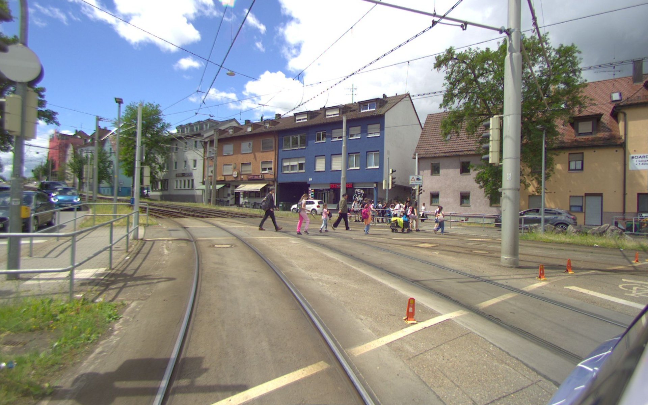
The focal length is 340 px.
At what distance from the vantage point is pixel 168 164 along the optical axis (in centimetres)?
5607

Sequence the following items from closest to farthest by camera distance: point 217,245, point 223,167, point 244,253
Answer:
point 244,253
point 217,245
point 223,167

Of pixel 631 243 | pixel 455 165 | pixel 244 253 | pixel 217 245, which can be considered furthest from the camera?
pixel 455 165

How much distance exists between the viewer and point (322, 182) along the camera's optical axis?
1491 inches

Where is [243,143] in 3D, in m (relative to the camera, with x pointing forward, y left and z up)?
(45.74, 10.39, 7.17)

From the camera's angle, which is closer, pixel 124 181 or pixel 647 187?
pixel 647 187

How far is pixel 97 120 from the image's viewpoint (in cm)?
2730

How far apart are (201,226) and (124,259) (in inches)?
267

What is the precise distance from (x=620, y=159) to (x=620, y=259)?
19.0 m

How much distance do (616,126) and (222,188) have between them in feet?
140

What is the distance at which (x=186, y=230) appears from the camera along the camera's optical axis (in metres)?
12.5

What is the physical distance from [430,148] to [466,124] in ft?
18.4

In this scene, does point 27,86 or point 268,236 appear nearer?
point 27,86

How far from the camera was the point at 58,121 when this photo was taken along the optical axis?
2959 cm

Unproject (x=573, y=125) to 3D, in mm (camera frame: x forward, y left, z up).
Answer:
(25496, -19320, 5338)

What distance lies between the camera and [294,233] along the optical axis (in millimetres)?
13148

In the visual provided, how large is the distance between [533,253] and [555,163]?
63.5 ft

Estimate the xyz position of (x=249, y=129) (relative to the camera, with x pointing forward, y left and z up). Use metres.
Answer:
(45.46, 9.45, 9.05)

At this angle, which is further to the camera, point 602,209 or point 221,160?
point 221,160

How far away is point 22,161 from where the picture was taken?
575cm

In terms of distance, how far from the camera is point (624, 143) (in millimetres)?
22695

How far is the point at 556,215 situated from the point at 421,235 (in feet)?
34.3

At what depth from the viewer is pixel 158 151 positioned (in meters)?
52.6
